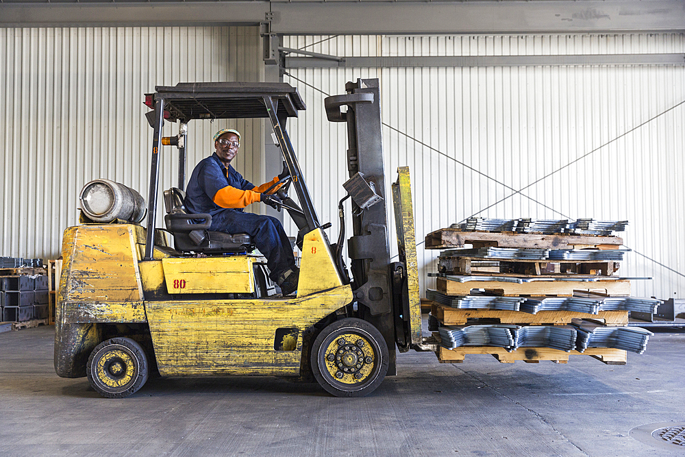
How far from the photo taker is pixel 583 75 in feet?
37.9

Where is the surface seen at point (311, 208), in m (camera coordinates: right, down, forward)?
(-0.27, -0.17, 4.43)

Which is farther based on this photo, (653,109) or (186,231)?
(653,109)

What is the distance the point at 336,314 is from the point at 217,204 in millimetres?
1408

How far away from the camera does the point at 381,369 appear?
4309 mm

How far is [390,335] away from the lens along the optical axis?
448cm

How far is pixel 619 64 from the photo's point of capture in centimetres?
1145

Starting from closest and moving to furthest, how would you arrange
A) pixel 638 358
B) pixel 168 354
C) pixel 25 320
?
1. pixel 168 354
2. pixel 638 358
3. pixel 25 320

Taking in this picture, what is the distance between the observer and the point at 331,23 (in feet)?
33.6

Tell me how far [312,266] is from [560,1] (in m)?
8.89

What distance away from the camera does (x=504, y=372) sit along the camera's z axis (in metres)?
5.47

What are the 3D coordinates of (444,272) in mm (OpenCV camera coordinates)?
(1029, 444, 5199)

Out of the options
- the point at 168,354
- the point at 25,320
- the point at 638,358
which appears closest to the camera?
the point at 168,354

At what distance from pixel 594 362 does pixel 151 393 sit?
4.94 m

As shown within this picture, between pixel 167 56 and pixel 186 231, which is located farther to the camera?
pixel 167 56

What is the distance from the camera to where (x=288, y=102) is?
180 inches

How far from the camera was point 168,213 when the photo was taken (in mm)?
4492

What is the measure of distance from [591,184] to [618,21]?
3.37 m

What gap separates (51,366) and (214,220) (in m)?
3.20

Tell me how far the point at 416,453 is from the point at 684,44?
12.4 metres

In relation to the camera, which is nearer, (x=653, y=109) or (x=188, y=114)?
(x=188, y=114)

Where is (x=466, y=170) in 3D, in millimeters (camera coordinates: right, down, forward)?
(2767, -1288, 11500)

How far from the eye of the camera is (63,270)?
440 centimetres
